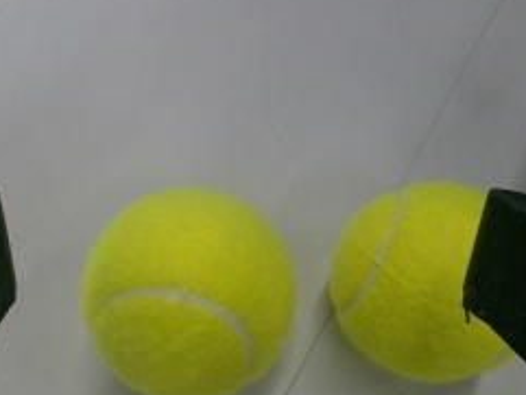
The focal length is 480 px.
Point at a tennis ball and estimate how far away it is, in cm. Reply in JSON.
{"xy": [188, 284], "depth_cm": 12.0}
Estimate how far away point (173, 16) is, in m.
0.247
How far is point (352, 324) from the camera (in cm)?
15.4
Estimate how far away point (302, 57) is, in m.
0.247
